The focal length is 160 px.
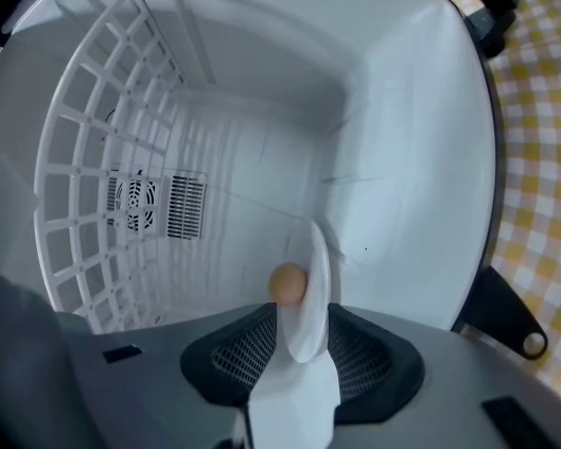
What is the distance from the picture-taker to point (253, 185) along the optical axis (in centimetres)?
22.0

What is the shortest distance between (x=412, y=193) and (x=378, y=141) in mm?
51

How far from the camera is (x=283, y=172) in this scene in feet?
0.720

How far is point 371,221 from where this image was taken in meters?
0.092

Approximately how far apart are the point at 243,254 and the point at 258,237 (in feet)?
0.112

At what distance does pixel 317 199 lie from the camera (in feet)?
0.616

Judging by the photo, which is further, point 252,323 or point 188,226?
point 188,226

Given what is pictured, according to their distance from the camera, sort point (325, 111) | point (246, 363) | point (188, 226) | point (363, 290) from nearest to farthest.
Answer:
point (246, 363) < point (363, 290) < point (325, 111) < point (188, 226)

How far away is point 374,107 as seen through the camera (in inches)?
3.78

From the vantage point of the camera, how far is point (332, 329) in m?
0.088

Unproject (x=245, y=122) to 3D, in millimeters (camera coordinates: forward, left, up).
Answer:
(201, 51, 140)

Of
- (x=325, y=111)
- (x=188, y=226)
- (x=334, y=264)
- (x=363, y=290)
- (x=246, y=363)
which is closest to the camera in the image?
(x=246, y=363)

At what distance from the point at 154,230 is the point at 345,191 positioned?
250 millimetres

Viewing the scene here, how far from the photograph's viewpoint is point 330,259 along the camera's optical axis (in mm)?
130

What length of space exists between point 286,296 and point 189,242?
0.165 m

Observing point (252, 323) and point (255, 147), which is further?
point (255, 147)

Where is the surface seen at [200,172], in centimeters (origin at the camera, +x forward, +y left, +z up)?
(21.0, 11.2, 7.2)

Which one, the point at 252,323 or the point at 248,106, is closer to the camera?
the point at 252,323

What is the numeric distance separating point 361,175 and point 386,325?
0.347ft

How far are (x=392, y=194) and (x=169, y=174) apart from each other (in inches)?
10.35

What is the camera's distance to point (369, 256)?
0.291 feet

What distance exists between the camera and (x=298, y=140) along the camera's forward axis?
21.2 centimetres

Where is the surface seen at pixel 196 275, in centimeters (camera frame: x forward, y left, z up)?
(23.3, 13.1, -7.8)
